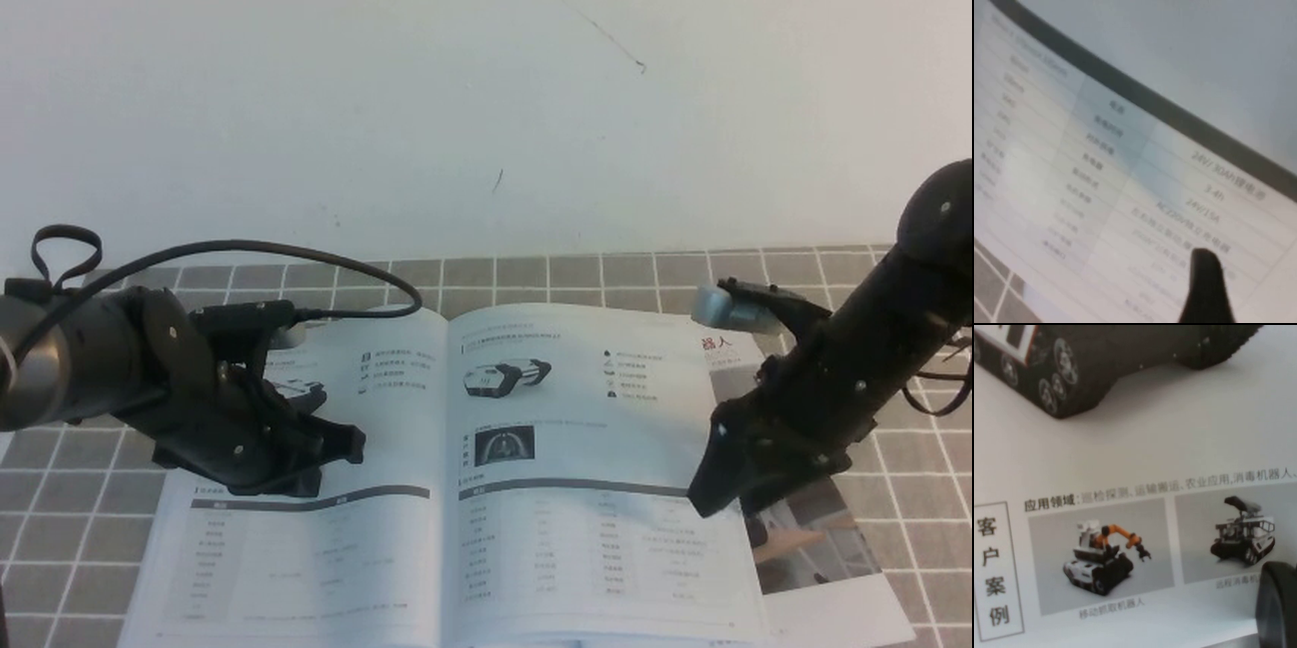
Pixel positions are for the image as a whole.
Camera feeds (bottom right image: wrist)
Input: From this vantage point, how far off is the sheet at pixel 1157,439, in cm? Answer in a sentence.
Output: The distance between the lens and the sheet at pixel 1157,439 is 10.9 centimeters.
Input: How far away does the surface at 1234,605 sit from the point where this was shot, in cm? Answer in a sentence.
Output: The surface at 1234,605 appears at a camera distance of 11.3 centimeters.
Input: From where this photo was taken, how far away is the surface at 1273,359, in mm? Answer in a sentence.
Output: The camera sees the surface at 1273,359 at a depth of 116 millimeters.
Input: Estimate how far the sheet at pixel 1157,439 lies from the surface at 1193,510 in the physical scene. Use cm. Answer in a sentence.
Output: The surface at 1193,510 and the sheet at pixel 1157,439 are 2.2 centimeters apart.
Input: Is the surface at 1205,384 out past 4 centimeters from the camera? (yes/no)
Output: Yes.
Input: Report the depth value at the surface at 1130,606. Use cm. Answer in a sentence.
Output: From the viewpoint of this photo, the surface at 1130,606 is 10.7 centimeters away.
